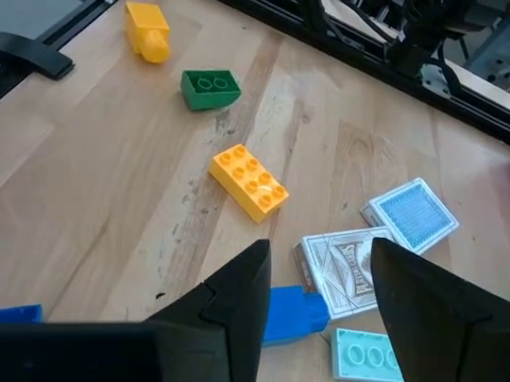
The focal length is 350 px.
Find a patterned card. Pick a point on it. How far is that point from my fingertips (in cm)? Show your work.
Where the fingertips would meet: pixel (320, 250), depth ≈ 10.9 cm
Patterned card: pixel (330, 254), depth ≈ 27.0 cm
Forward = object depth - fingertip depth = 27.0 - 10.9 = 16.1 cm
Right of the fingertips ≈ 2.4 cm
Down from the fingertips ≈ 3.0 cm
Straight-line distance = √(forward² + right² + down²) = √(16.1² + 2.4² + 3.0²) = 16.6 cm
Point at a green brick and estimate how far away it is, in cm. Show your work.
Pixel: (210, 89)
Opposite edges: (182, 90), (240, 90)
Apparent span = 240 - 182 = 58 px
Real span ≈ 5.4 cm
Depth = focal length · real span / apparent span = 350 · 5.4 / 58 = 32.6 cm
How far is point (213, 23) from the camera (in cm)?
41.4
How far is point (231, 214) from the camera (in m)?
0.28
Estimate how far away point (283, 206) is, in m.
0.30
